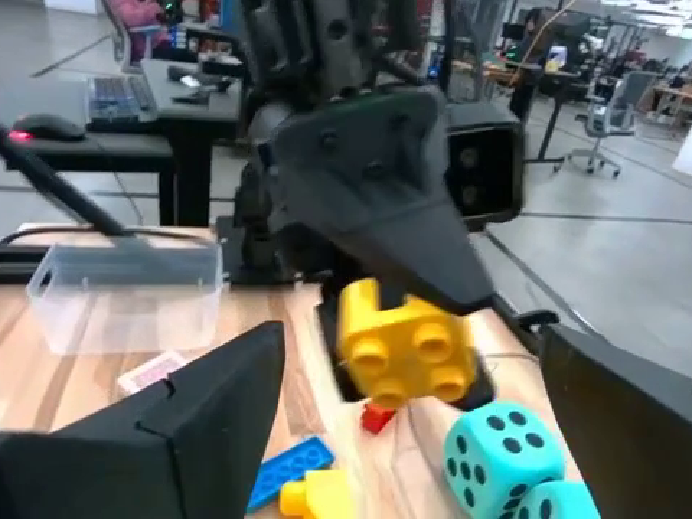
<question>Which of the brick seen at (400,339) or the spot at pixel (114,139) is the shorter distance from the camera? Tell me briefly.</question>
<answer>Should be the brick seen at (400,339).</answer>
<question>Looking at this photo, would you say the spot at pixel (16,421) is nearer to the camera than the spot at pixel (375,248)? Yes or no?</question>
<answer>no</answer>
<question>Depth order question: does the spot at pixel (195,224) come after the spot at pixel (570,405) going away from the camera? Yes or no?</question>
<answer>yes</answer>
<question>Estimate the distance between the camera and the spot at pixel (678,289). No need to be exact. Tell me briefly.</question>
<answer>The camera is 2898 millimeters from the spot at pixel (678,289).</answer>
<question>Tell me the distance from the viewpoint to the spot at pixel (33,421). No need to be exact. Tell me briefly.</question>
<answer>Roughly 460 millimeters from the viewpoint.</answer>
